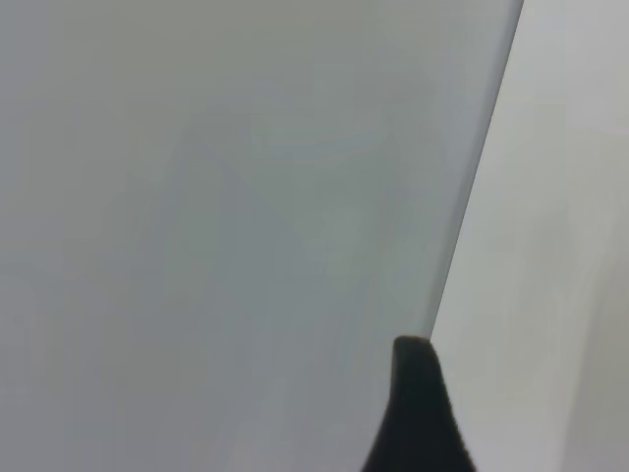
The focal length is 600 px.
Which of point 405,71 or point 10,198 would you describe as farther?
point 405,71

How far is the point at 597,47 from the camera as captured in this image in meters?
0.63

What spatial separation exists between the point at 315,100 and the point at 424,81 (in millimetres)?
131

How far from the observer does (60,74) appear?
0.41m

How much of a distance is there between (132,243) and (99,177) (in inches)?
2.19

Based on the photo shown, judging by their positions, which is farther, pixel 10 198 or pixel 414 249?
pixel 414 249

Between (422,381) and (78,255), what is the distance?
1.285 ft

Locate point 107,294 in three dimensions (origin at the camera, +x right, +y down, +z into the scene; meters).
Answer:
(-0.163, 0.039, 0.461)

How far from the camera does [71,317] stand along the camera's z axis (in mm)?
450

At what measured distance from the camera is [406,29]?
0.58m

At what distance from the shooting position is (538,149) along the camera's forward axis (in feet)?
2.09

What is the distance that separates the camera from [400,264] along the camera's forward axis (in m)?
0.63

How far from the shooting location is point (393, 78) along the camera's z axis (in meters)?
0.58

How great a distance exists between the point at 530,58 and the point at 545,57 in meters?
0.02

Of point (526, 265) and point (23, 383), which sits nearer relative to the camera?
point (23, 383)

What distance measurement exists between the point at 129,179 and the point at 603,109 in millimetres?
457

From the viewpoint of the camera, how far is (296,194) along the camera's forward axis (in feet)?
1.78

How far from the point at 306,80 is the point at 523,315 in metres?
0.31

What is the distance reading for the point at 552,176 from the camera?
617 millimetres

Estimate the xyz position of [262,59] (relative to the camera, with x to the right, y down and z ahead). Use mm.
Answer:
(-48, -152, 500)

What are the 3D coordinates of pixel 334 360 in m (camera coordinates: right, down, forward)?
(0.014, 0.118, 0.607)
